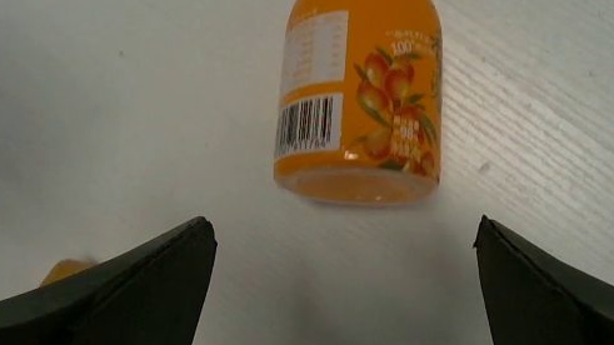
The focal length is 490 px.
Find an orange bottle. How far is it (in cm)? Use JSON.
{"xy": [358, 134], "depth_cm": 15.9}
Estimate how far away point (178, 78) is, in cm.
24.6
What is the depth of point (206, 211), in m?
0.244
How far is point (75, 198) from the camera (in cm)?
25.5
